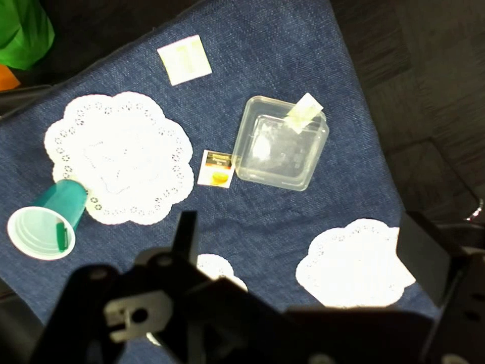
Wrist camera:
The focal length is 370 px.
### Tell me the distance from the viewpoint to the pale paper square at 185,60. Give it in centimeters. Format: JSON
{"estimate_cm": 56.6}

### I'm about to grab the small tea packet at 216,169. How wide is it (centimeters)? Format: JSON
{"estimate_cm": 5.9}

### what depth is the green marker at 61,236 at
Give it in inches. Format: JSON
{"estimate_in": 23.6}

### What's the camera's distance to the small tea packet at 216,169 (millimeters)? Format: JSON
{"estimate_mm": 651}

